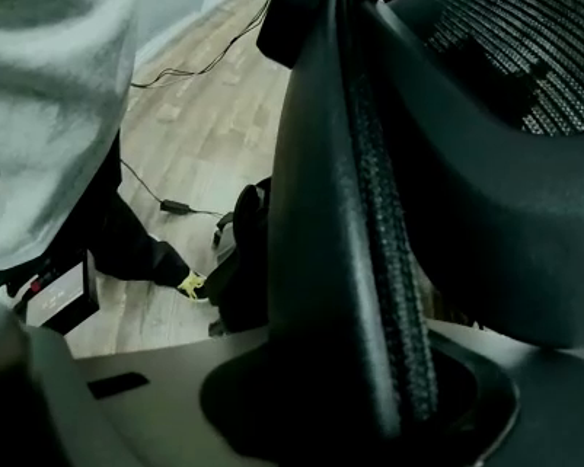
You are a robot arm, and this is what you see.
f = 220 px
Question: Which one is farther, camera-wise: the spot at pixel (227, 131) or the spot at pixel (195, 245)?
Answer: the spot at pixel (227, 131)

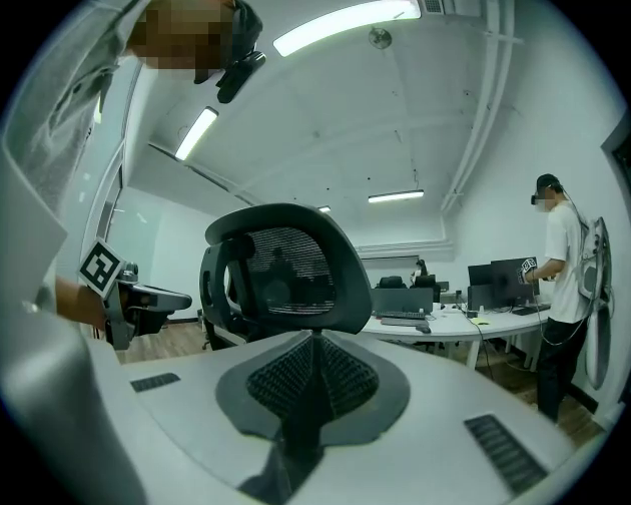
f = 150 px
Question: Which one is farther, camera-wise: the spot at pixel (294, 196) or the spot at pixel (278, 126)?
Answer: the spot at pixel (294, 196)

